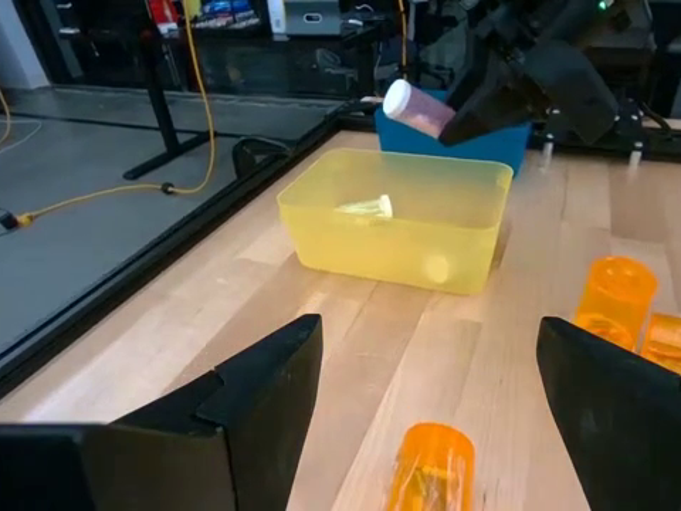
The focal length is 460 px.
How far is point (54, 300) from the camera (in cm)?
175.5
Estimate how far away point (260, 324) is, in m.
0.374
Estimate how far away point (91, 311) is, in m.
0.379
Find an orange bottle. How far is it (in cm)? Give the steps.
Pixel: (436, 456)
Edges: (396, 466), (473, 466)
Span in pixels = 473 - 396 = 77 px
Actual span ≈ 4.0 cm
Depth = focal length * actual span / span in pixels = 460 * 4.0 / 77 = 23.9 cm
